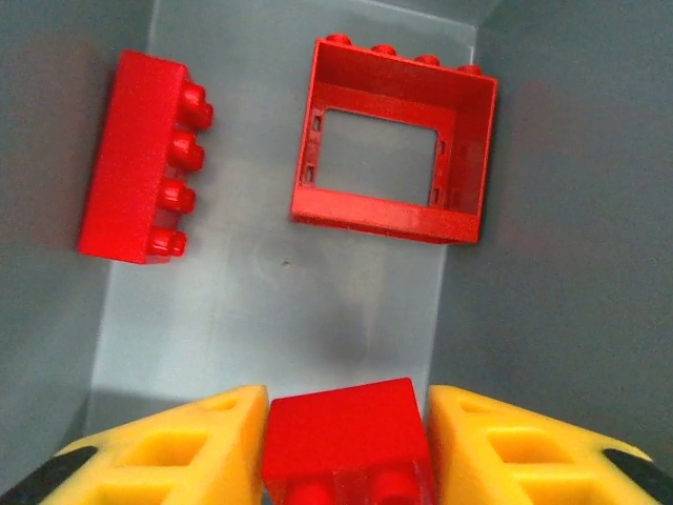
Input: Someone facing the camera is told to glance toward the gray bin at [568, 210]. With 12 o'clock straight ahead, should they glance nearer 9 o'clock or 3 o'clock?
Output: 9 o'clock
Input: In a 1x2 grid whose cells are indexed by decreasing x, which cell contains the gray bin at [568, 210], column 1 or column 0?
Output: column 0
